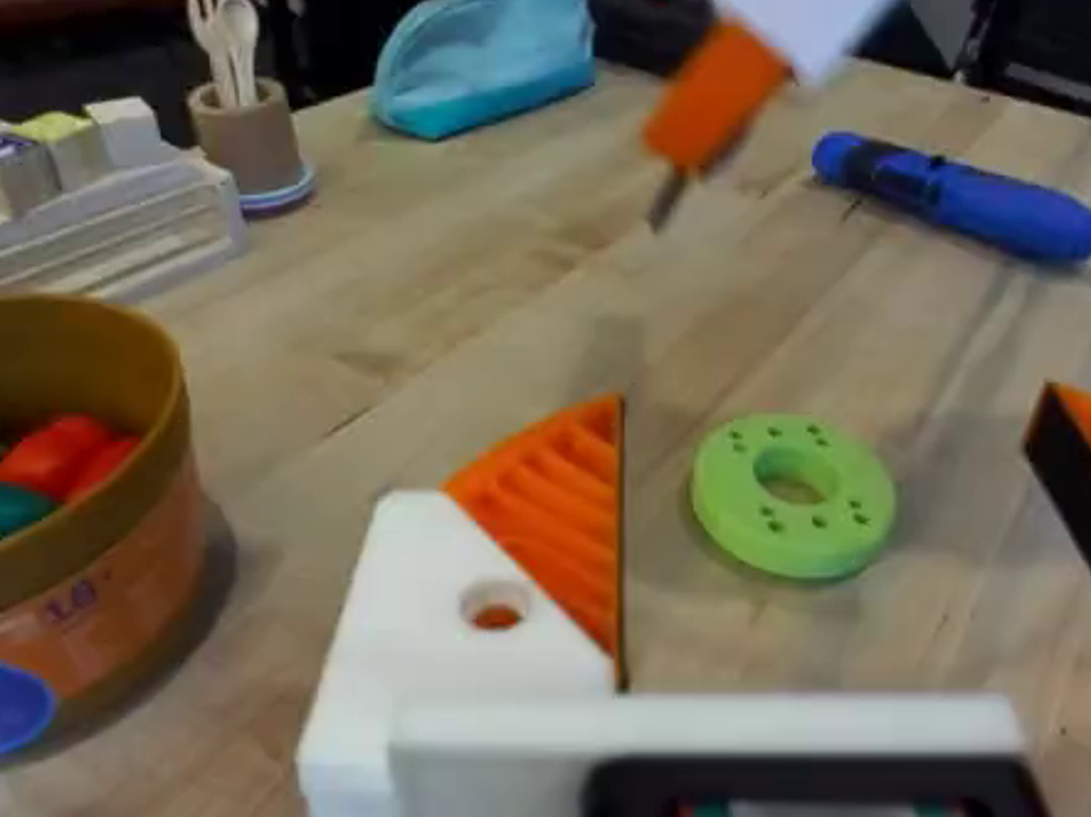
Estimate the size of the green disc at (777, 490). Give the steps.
Real size ~ 8.7 cm
Endpoints: (693, 462), (890, 528)
Size in pixels = sqrt((890 - 693)**2 + (528 - 462)**2) = 208 px
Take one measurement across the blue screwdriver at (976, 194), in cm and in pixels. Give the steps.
Real size ~ 4.1 cm
Endpoints: (964, 229), (984, 171)
Size in pixels = sqrt((984 - 964)**2 + (229 - 171)**2) = 61 px
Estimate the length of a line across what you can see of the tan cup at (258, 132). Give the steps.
Real size ~ 5.7 cm
Endpoints: (201, 147), (292, 124)
Size in pixels = sqrt((292 - 201)**2 + (147 - 124)**2) = 94 px
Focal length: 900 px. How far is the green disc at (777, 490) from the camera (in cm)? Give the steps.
Distance from the camera = focal length * real size / size in pixels = 900 * 8.7 / 208 = 37.6 cm
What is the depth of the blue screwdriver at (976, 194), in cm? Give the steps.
Distance from the camera = focal length * real size / size in pixels = 900 * 4.1 / 61 = 60.5 cm
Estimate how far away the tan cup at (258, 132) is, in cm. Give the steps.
Distance from the camera = focal length * real size / size in pixels = 900 * 5.7 / 94 = 54.6 cm
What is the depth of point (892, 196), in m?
0.647
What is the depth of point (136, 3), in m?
1.325
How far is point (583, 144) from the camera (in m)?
0.712
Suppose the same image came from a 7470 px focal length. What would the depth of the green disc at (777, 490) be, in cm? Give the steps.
Distance from the camera = focal length * real size / size in pixels = 7470 * 8.7 / 208 = 312.4 cm
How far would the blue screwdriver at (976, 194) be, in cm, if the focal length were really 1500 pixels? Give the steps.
Distance from the camera = focal length * real size / size in pixels = 1500 * 4.1 / 61 = 100.8 cm
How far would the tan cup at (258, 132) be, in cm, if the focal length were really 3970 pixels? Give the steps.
Distance from the camera = focal length * real size / size in pixels = 3970 * 5.7 / 94 = 240.7 cm
